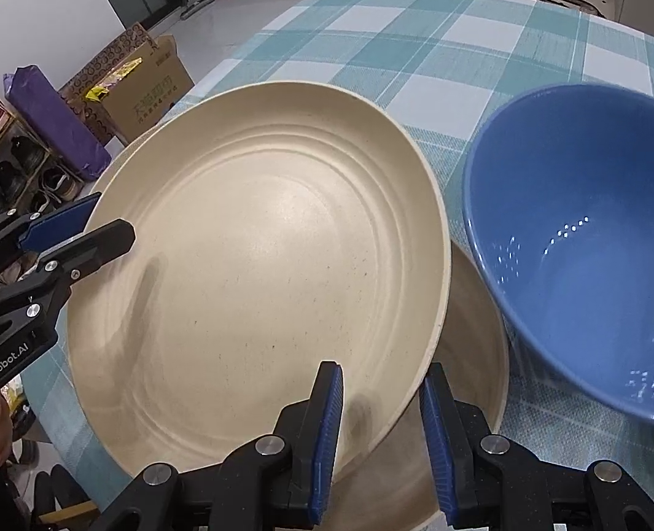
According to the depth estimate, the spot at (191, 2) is 198.8 centimetres from the camera.
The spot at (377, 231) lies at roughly 15.7 centimetres from the camera.
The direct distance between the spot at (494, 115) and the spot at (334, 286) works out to 10.3 centimetres.
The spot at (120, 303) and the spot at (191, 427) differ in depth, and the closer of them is the spot at (191, 427).
